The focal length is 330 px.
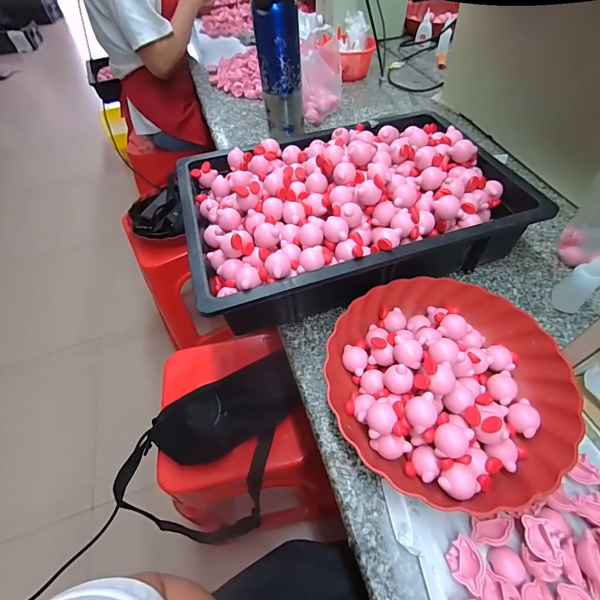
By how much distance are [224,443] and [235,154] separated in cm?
48.6

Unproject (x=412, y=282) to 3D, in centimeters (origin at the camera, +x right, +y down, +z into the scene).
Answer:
(14.2, -2.1, 40.6)

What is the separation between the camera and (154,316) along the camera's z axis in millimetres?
1445

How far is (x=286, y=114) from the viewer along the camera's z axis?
0.693m

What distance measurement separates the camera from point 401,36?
1.093 m

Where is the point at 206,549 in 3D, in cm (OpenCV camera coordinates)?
(-24.9, 66.7, 87.4)

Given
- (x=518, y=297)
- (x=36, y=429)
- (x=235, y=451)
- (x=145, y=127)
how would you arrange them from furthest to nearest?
(x=36, y=429)
(x=145, y=127)
(x=235, y=451)
(x=518, y=297)

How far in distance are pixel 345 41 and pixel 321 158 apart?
0.692 metres

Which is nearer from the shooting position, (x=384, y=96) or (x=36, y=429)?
(x=384, y=96)

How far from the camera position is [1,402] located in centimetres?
136.4

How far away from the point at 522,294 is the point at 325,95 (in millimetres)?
626

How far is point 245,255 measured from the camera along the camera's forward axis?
1.278 feet

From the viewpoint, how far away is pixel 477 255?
0.422 meters

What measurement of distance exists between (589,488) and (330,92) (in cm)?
84.3

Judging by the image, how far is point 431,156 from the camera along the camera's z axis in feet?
1.361

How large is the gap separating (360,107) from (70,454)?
5.127 feet

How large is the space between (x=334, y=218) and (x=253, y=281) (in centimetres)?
11.9

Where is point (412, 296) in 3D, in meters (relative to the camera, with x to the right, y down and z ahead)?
(0.145, -0.004, 0.413)

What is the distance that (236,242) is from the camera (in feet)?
1.213

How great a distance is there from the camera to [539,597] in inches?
9.71

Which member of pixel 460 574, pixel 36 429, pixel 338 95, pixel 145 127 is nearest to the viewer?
pixel 460 574

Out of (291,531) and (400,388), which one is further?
(291,531)

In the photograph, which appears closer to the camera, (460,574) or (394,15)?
(460,574)
